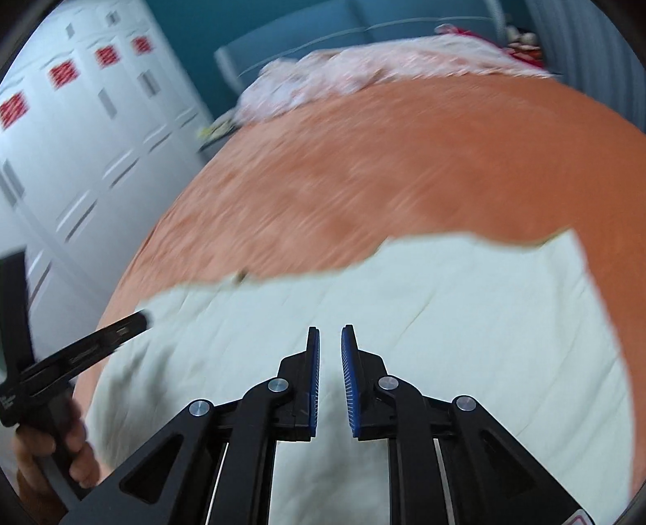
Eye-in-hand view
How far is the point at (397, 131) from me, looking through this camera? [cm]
47.5 centimetres
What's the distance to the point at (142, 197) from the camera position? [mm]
1157 millimetres
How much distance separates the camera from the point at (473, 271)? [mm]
170 millimetres
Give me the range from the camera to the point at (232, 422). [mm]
60 millimetres
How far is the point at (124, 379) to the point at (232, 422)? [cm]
31.6 centimetres
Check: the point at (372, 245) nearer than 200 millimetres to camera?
no
